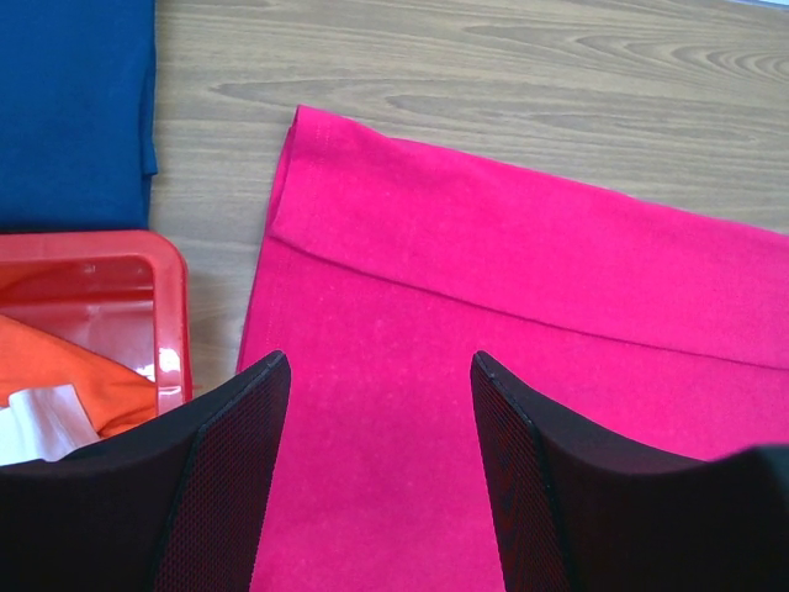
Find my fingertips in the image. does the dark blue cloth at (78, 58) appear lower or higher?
The dark blue cloth at (78, 58) is higher in the image.
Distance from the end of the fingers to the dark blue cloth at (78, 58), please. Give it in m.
The dark blue cloth at (78, 58) sits 0.282 m from the gripper's fingertips.
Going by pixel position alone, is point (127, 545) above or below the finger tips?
In the image, point (127, 545) is below the finger tips.
